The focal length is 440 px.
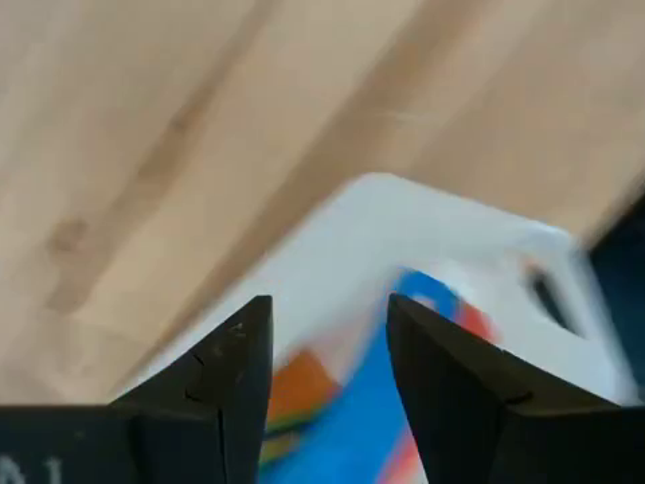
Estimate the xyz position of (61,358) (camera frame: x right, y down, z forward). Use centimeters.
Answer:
(-10.9, 4.8, 17.3)

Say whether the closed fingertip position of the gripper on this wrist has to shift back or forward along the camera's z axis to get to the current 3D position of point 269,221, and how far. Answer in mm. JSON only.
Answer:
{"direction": "forward", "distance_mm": 76}

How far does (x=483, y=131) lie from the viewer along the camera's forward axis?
211 millimetres

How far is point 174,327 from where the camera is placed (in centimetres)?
18.9

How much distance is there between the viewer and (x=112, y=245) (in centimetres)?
16.2

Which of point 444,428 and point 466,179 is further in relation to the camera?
point 466,179

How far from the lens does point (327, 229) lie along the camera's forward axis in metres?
0.197

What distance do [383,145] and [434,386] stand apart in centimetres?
13.2

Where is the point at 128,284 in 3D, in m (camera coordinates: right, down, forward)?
(-0.079, 0.017, 0.171)

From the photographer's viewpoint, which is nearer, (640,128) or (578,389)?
(578,389)

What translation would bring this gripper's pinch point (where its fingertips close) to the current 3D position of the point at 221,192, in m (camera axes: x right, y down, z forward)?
(-0.043, -0.040, 0.061)

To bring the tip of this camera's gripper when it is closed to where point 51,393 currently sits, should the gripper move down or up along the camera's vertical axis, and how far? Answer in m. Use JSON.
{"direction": "down", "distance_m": 0.045}

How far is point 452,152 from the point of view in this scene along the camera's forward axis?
0.687 ft

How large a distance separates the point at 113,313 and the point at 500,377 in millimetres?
156

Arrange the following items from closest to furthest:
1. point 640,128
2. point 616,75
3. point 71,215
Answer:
point 71,215, point 616,75, point 640,128

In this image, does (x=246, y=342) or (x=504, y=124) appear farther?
(x=504, y=124)

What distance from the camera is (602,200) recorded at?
271mm

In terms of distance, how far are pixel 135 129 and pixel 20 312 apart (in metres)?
0.084

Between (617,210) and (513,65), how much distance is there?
13.8cm

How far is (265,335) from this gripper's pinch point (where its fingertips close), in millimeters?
28

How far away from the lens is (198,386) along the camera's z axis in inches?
2.45

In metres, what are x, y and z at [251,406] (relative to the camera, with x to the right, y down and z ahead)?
(-0.013, 0.029, 0.077)

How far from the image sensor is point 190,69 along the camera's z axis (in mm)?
148

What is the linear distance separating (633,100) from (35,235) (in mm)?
295

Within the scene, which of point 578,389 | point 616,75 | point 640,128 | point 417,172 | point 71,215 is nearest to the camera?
point 578,389

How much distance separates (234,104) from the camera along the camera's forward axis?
159 millimetres

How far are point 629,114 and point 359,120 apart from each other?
166 mm
